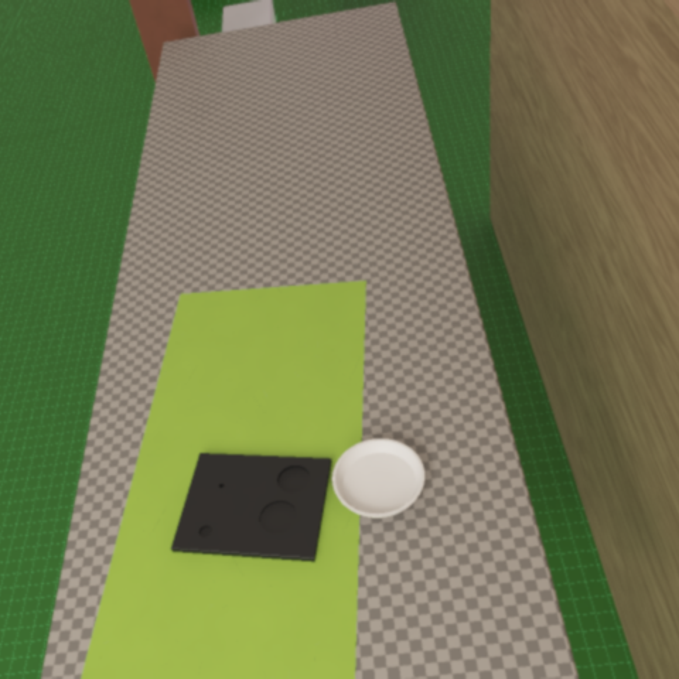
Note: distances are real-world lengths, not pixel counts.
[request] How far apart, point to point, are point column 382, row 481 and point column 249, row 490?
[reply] Roughly 152 millimeters.
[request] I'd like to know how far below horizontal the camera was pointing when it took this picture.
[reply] Roughly 46 deg.
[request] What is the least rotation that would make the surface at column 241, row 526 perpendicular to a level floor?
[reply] Roughly 90 deg.
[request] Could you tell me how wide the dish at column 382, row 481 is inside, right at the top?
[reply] Roughly 96 millimeters.
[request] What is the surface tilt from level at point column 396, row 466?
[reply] Roughly 1 deg.
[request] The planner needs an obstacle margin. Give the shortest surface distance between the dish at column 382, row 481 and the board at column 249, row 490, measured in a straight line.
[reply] Roughly 10 millimeters.
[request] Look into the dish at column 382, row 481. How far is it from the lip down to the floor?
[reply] Roughly 13 millimeters.
